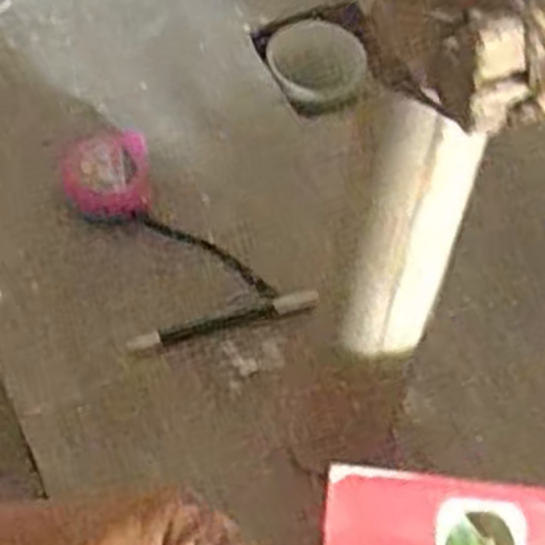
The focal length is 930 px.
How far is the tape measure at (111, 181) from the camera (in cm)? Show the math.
Edge pixels: (110, 130), (110, 221)
Physical size ≈ 6.9 cm
Size in the image = 221 − 130 = 91 px
Depth = focal length × physical size ÷ size in the image = 930 × 6.9 ÷ 91 = 70.5 cm
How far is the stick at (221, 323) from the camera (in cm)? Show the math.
Edge pixels: (125, 349), (318, 297)
Physical size ≈ 14.3 cm
Size in the image = √((318 − 125)² + (349 − 297)²) = 200 px
Depth = focal length × physical size ÷ size in the image = 930 × 14.3 ÷ 200 = 66.5 cm
